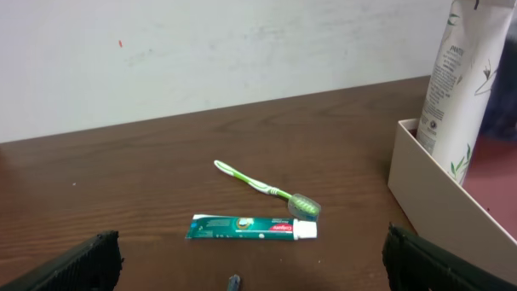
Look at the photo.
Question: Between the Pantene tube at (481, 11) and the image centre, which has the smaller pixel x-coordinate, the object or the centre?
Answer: the centre

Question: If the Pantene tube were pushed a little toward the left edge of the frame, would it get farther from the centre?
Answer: no

